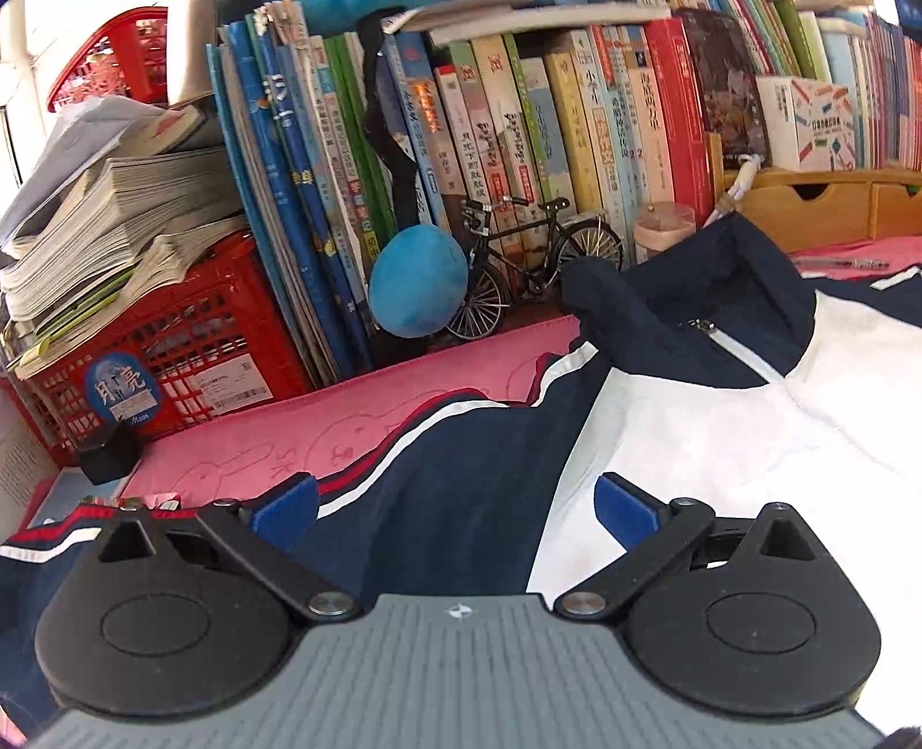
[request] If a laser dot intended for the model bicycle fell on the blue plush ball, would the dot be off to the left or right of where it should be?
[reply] left
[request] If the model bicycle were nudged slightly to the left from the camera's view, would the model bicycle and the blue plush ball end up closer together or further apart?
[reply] closer together
